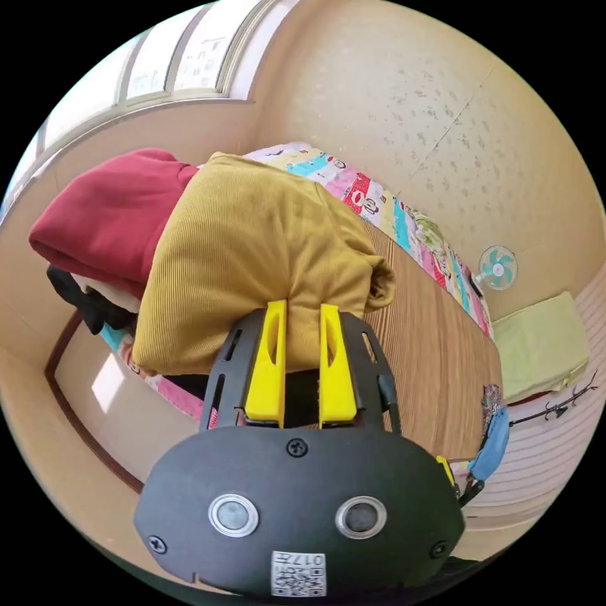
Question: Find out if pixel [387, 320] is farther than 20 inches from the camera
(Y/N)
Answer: Y

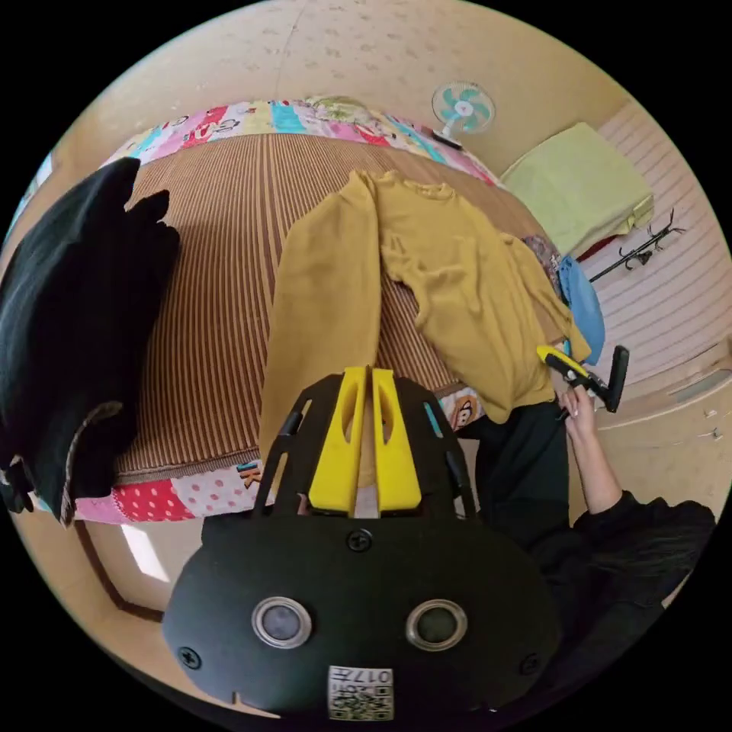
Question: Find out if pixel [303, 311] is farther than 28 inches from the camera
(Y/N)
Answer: N

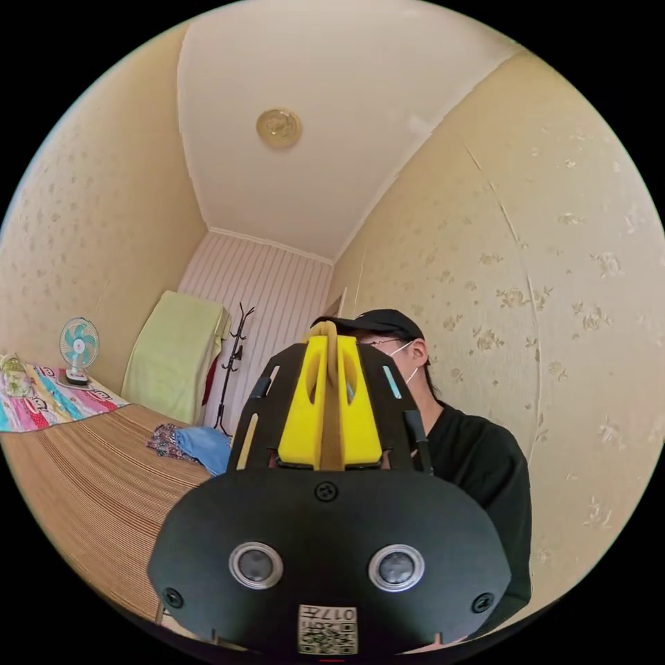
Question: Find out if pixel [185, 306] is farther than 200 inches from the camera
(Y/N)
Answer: N

